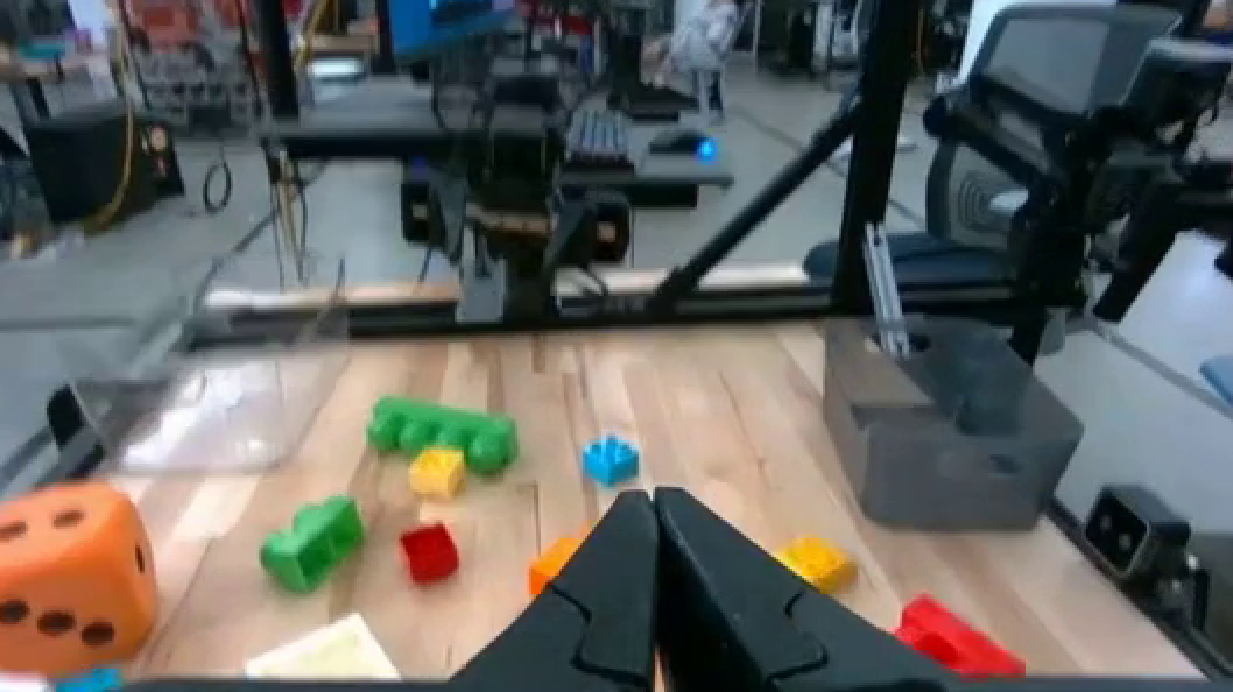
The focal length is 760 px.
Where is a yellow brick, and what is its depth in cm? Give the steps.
Location: (814, 551)
Opposite edges: (791, 544), (847, 582)
Size in the image = √((847 − 791)² + (582 − 544)²) = 68 px
True size ≈ 4.1 cm
Distance from the camera = focal length × true size ÷ size in the image = 760 × 4.1 ÷ 68 = 45.8 cm
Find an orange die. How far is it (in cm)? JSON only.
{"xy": [52, 567], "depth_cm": 39.7}
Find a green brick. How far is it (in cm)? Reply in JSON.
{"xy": [416, 425], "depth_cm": 60.9}
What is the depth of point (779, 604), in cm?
7.1
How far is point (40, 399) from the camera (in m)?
2.392
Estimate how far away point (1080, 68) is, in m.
1.605
